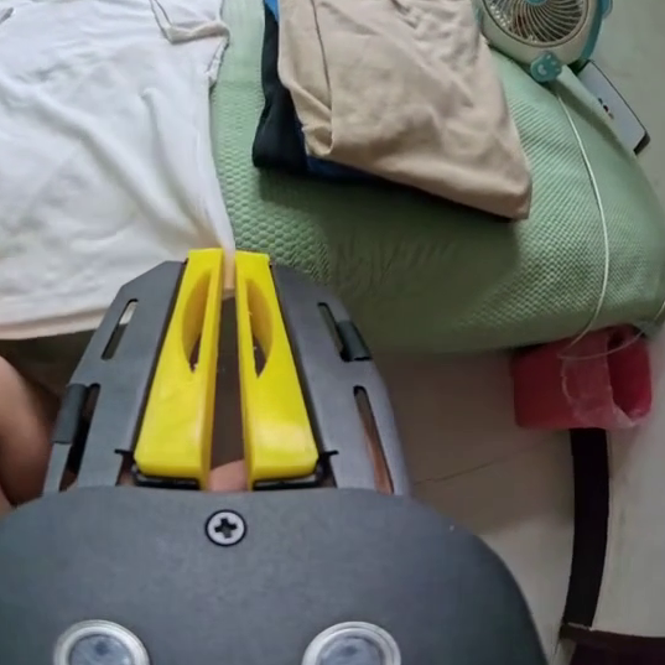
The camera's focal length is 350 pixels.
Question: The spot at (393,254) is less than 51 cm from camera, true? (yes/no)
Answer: Yes.

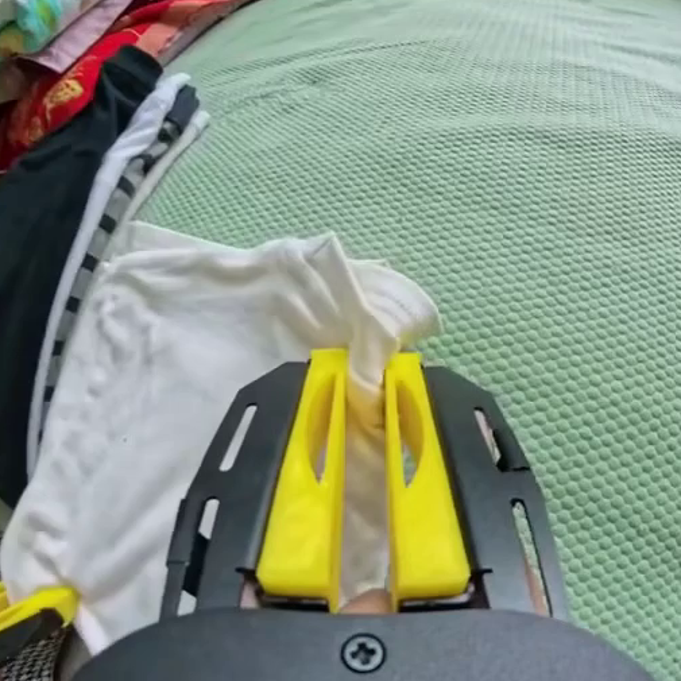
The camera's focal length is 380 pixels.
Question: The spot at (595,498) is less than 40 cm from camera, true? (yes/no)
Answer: Yes.

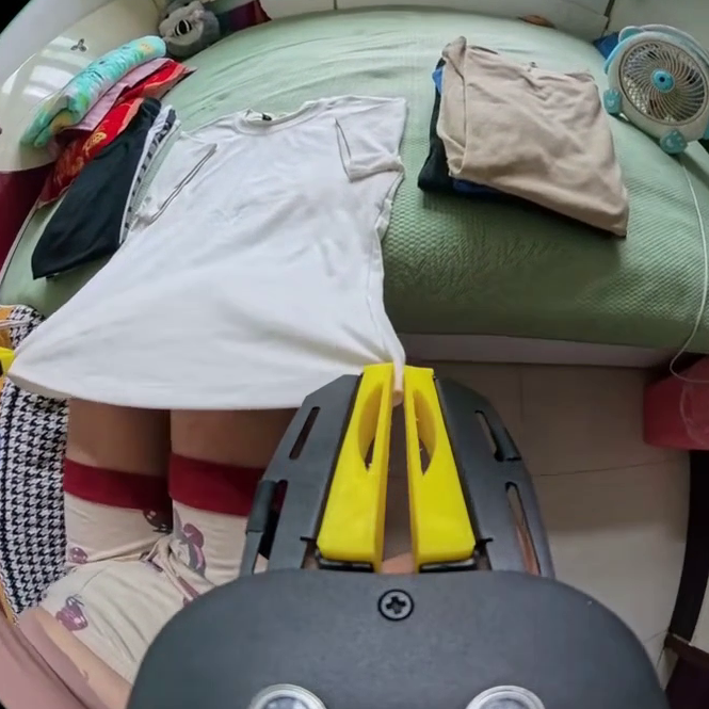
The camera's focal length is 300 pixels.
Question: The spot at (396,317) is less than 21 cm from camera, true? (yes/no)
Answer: No.

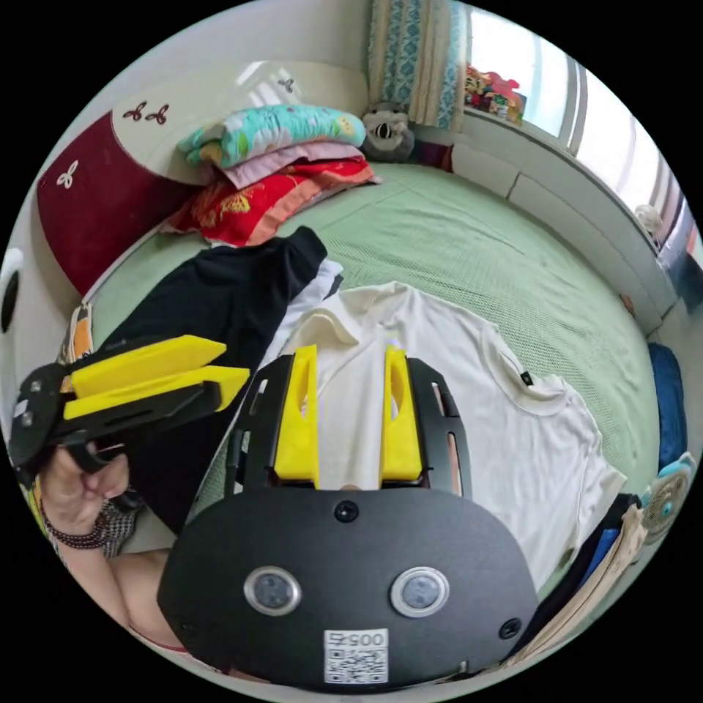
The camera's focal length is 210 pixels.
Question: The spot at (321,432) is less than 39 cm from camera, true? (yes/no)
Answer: Yes.

